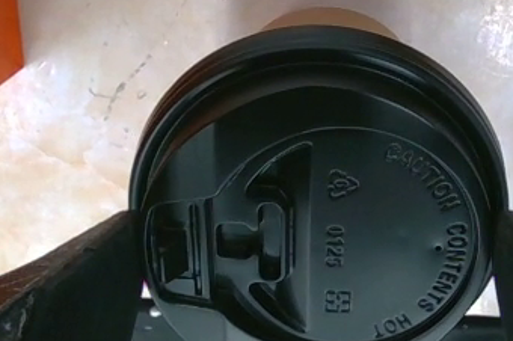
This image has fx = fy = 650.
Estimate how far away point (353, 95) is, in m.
0.13
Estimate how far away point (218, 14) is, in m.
0.23
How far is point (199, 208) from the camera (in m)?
0.13
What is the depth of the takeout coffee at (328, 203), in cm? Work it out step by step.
True span ≈ 7.6 cm
Endpoints: (133, 203), (495, 203)
Span in pixels = 495 − 133 = 362 px
Depth = focal length × true span / span in pixels = 650 × 7.6 / 362 = 13.6 cm
